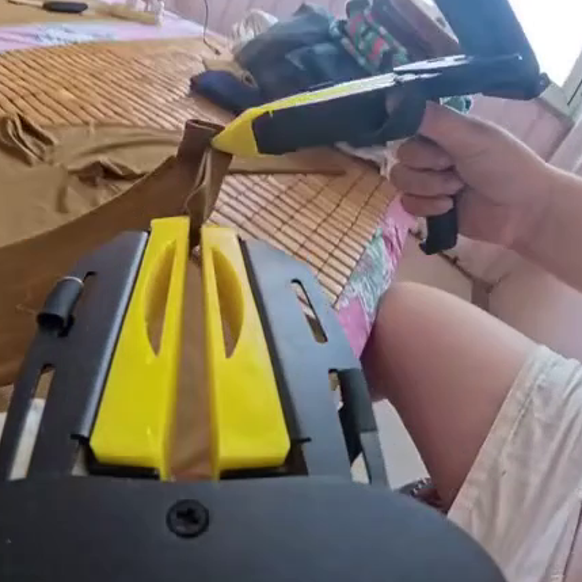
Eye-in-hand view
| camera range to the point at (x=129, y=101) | 60 cm |
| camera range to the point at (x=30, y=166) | 39 cm |
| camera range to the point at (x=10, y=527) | 4 cm |
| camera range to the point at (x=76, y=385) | 7 cm |
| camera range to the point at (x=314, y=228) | 57 cm |
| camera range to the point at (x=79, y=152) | 44 cm |
